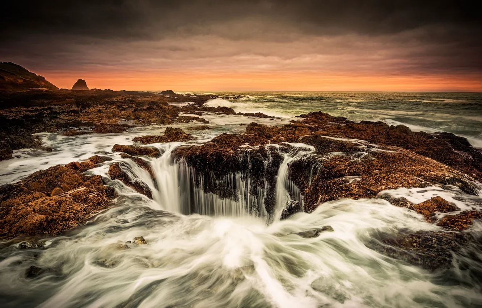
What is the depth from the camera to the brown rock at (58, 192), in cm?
502.3
